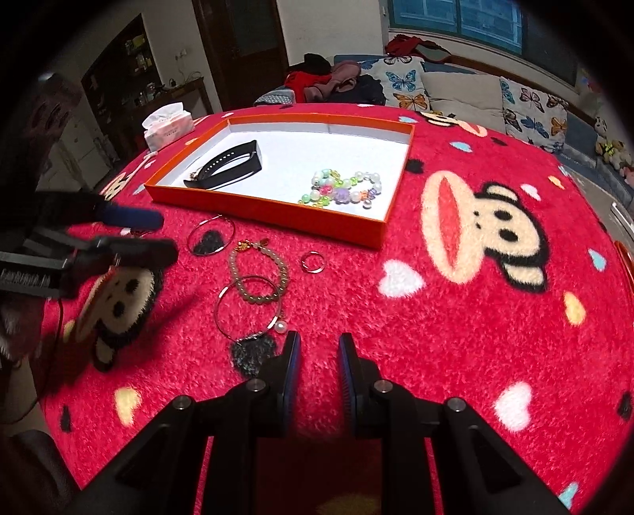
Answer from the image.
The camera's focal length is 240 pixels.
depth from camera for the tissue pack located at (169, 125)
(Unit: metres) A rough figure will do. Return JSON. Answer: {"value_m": 0.40}
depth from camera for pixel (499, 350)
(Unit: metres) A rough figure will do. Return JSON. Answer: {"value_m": 0.12}
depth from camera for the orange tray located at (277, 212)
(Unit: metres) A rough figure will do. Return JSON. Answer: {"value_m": 0.19}
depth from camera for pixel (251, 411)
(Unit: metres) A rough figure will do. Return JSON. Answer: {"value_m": 0.07}
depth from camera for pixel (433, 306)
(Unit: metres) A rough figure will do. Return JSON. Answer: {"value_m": 0.15}
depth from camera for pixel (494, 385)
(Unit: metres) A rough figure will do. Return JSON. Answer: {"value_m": 0.10}
